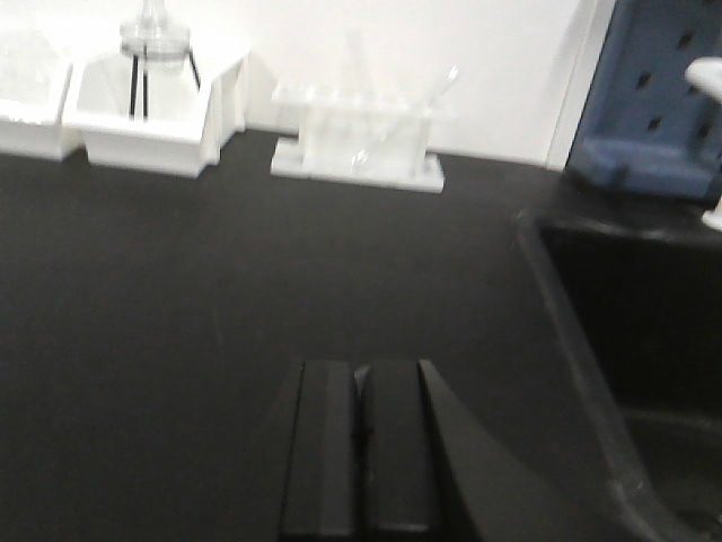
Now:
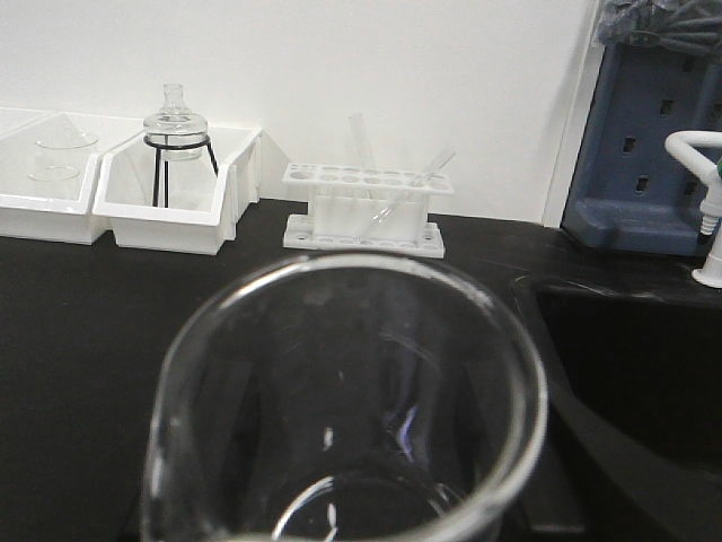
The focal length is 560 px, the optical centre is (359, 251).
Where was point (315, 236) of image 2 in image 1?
[305, 163]
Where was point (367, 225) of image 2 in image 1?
[362, 152]
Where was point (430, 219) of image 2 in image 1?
[429, 152]
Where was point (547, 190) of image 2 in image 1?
[553, 128]
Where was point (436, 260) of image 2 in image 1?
[433, 194]
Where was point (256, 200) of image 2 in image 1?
[243, 129]
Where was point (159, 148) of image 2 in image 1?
[137, 56]
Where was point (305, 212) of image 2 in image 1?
[295, 138]
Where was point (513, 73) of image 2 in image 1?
out of view
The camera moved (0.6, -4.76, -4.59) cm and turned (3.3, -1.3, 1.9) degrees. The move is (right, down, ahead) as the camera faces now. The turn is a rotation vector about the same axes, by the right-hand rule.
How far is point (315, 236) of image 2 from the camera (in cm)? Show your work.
In image 1: (305, 163)
Lens distortion: small
Corrected for the turn = (305, 163) rotated by (-3.3, 1.3, -1.9) degrees = (316, 198)
Disparity in y = 198 - 236 = -38 px
Pixels from centre = 198 - 251 = -53 px
Depth = (focal length × move down - pixels from centre × move ahead) / disparity = (560 × (-4.76) - (-53) × (-4.59)) / (-38) = (-2665.6 - 243.27) / (-38) = -2908.87 / (-38) = 76.5 cm
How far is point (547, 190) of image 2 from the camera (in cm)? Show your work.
In image 1: (553, 128)
Lens distortion: small
Corrected for the turn = (553, 128) rotated by (-3.3, 1.3, -1.9) degrees = (561, 154)
Disparity in y = 154 - 190 = -36 px
Pixels from centre = 154 - 251 = -97 px
Depth = (focal length × move down - pixels from centre × move ahead) / disparity = (560 × (-4.76) - (-97) × (-4.59)) / (-36) = (-2665.6 - 445.23) / (-36) = -3110.83 / (-36) = 86.4 cm
